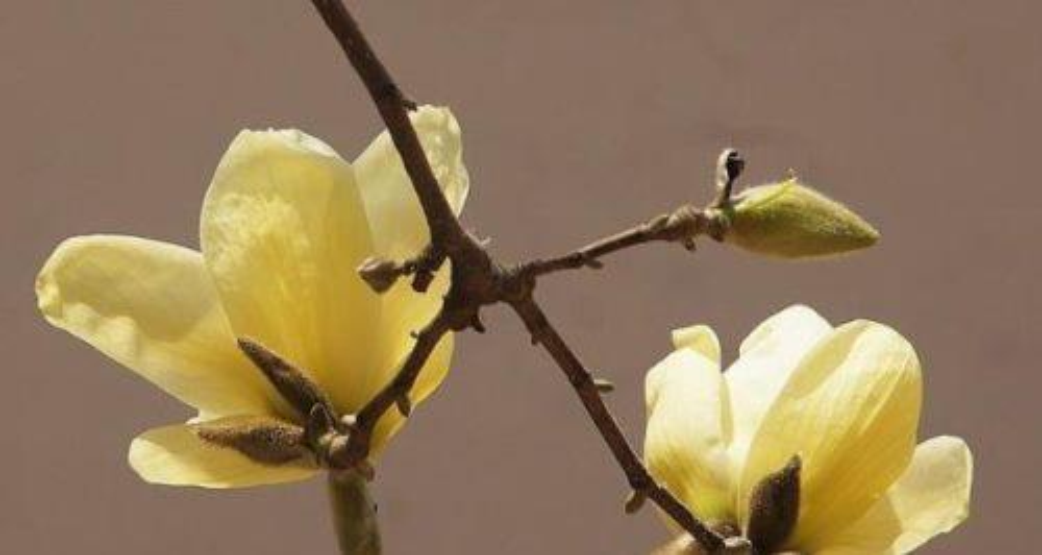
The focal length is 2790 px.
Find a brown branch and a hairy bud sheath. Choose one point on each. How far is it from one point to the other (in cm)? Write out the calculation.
Brown branch: pixel (609, 424), depth ~ 52.9 cm
Hairy bud sheath: pixel (795, 222), depth ~ 50.9 cm
Gap in the image plane ~ 5.0 cm
Depth gap = 52.9 - 50.9 = 2.0 cm
Straight-line distance = sqrt(gap in the image plane**2 + depth gap**2) = sqrt(5.0**2 + 2.0**2) = 5.4 cm
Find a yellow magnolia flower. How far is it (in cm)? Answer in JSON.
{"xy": [265, 295], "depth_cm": 54.5}
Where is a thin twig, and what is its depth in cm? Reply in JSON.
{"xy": [636, 236], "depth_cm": 50.9}
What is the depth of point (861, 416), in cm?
55.4
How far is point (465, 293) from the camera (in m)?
0.51
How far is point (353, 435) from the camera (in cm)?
52.2
